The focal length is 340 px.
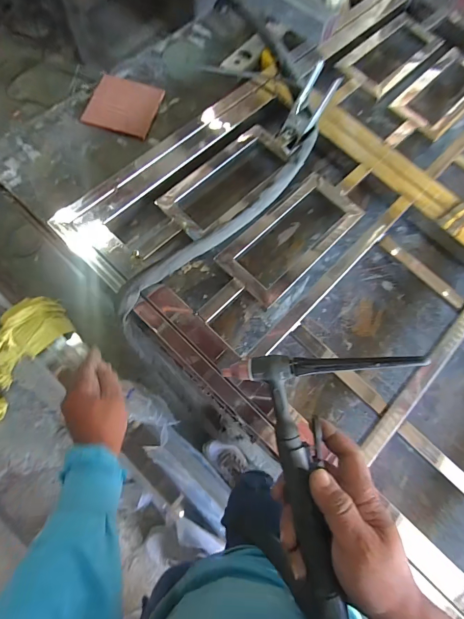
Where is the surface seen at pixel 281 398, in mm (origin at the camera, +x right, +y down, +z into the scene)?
(45, 79, 303)

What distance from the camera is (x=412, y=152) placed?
0.729 m

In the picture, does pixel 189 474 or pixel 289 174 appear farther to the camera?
pixel 189 474

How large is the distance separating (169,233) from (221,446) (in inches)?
30.20

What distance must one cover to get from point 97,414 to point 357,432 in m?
0.403

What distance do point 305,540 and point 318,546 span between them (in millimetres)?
11

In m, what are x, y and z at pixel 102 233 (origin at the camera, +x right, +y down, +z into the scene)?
(-0.222, -0.130, 0.580)

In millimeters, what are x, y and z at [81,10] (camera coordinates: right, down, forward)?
(-622, -1237, 1399)

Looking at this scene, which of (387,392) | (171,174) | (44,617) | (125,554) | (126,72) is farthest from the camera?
(125,554)

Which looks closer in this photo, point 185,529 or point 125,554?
point 185,529

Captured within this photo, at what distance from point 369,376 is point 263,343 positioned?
0.198 metres

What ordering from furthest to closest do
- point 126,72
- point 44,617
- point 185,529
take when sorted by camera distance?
point 185,529 > point 126,72 > point 44,617

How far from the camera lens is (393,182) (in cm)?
66.1

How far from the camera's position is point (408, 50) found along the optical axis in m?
0.800

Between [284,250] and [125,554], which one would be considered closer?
[284,250]

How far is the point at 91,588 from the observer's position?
32.5cm

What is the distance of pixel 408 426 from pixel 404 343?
0.485ft

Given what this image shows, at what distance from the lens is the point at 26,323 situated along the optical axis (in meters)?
1.073

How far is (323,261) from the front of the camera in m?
0.650

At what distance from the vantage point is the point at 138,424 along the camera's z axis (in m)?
1.008

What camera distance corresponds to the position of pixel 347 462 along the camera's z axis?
299mm

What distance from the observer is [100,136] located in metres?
0.690

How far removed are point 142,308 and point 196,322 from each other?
3.51 inches
